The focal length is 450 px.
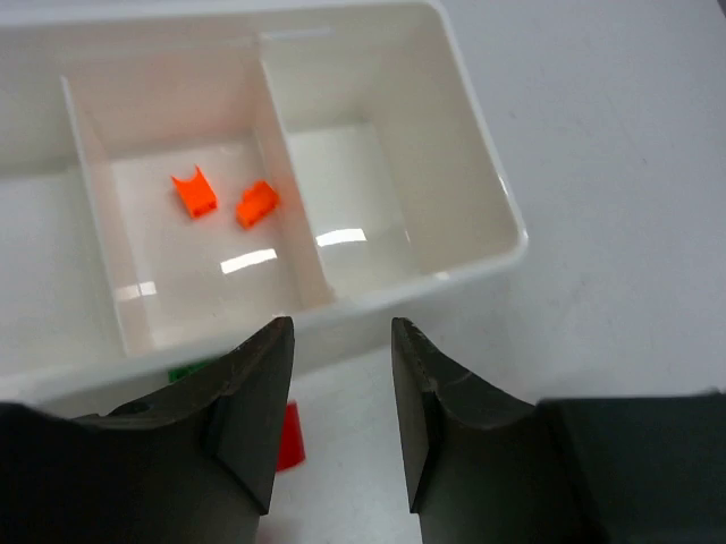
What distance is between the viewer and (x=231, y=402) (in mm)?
79

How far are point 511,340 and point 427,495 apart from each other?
22.8 centimetres

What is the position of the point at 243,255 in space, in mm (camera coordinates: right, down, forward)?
(-70, -13, 255)

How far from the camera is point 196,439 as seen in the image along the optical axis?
0.062 meters

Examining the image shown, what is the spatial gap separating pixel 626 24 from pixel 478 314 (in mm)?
313

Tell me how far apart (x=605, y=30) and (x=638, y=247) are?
0.197 metres

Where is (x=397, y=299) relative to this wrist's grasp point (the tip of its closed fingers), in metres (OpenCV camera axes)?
(0.019, -0.008, 0.031)

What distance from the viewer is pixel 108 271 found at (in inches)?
6.93

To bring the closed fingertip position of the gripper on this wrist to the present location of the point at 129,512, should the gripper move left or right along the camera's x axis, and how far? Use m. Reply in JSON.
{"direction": "left", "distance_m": 0.021}

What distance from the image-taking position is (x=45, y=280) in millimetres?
228

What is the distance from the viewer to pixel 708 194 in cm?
37.5

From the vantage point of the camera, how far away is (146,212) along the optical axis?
0.246m

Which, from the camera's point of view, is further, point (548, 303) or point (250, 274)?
point (548, 303)

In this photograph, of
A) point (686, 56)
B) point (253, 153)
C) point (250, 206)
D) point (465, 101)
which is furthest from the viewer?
point (686, 56)

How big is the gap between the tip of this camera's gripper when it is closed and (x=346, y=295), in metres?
0.119

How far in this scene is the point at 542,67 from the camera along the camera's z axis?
35.4 cm

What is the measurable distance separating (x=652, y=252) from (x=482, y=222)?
0.207 metres

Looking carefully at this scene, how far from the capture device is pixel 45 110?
0.205 meters

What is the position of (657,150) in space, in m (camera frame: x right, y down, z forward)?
(0.245, -0.108, 0.369)

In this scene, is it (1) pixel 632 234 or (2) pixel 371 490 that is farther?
(1) pixel 632 234

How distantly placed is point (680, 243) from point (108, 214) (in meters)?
0.402

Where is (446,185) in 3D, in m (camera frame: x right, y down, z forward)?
(0.044, -0.051, 0.241)

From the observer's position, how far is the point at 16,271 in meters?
0.226

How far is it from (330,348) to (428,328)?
0.064 m

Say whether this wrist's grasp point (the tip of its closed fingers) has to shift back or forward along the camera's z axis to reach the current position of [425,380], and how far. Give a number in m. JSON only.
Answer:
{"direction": "back", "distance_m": 0.058}

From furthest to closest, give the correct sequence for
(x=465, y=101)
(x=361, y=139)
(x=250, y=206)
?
(x=361, y=139), (x=250, y=206), (x=465, y=101)

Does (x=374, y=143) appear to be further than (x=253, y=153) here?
Yes
